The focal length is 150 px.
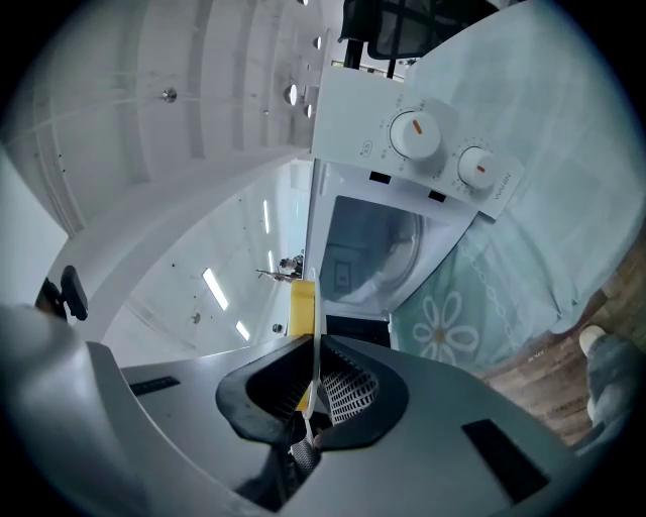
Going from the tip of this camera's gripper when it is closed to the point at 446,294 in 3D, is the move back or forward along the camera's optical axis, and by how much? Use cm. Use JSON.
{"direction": "forward", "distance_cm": 9.6}

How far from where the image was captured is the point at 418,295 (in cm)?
27.5

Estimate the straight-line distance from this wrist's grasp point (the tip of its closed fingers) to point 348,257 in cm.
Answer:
43.2

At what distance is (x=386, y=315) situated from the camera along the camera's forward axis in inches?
14.35

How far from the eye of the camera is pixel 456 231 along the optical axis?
17.4 cm

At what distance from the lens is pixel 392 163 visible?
0.104 m

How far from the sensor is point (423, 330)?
9.43 inches

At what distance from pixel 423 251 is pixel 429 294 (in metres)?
0.089

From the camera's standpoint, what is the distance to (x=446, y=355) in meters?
0.173

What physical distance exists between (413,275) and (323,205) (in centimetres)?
20.4

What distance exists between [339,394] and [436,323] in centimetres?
23.0

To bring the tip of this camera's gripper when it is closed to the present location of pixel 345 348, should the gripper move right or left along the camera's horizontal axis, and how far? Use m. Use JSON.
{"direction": "right", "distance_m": 0.021}

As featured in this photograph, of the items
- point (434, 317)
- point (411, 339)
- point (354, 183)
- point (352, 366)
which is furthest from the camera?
point (411, 339)

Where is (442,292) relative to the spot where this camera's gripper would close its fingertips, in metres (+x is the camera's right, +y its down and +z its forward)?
(0.210, 0.003, 0.106)

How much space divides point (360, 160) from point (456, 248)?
21.0 centimetres

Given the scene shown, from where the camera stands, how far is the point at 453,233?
0.178 metres

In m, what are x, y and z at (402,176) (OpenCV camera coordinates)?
(0.069, -0.071, 0.112)

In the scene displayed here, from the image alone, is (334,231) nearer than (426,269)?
No

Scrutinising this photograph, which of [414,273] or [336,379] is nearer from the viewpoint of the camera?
[336,379]

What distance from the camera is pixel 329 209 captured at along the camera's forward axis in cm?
18.4

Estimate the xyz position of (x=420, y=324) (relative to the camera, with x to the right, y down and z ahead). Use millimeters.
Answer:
(193, 128, 252)

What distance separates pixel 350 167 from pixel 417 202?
89mm

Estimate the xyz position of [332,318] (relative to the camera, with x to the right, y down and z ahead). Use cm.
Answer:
(2.8, 14.9, 36.5)

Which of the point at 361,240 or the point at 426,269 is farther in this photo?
the point at 361,240

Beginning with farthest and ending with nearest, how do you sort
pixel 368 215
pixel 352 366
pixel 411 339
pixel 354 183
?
pixel 368 215
pixel 411 339
pixel 354 183
pixel 352 366

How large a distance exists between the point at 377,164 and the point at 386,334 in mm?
376

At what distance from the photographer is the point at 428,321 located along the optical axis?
23.2 cm
